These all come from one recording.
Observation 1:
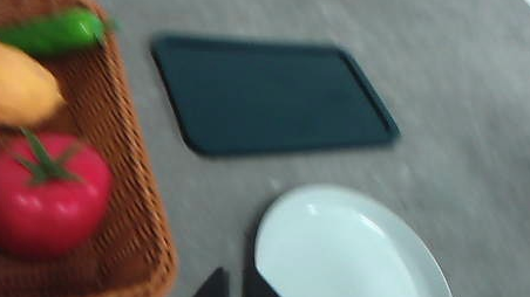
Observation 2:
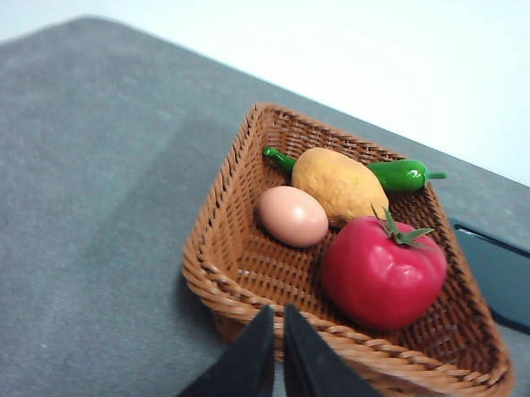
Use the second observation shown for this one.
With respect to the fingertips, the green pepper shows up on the right side of the frame.
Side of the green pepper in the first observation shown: left.
